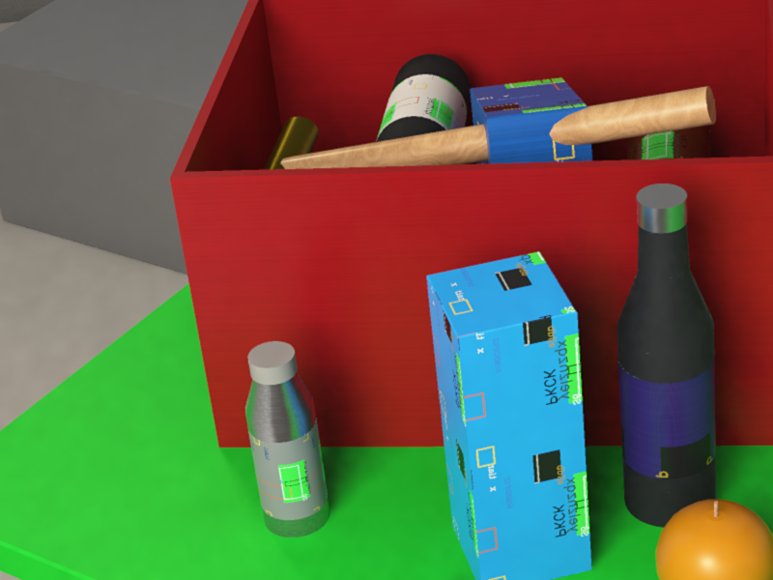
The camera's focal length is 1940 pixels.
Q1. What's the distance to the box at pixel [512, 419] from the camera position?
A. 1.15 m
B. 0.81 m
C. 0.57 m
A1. A

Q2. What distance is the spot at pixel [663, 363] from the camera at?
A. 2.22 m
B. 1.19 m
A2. B

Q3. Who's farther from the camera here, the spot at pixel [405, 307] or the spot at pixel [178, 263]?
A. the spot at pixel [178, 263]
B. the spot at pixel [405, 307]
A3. A

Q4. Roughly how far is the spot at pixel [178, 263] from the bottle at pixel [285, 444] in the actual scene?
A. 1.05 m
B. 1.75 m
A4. B

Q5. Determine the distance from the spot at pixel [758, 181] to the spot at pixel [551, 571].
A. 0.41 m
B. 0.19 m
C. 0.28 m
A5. C

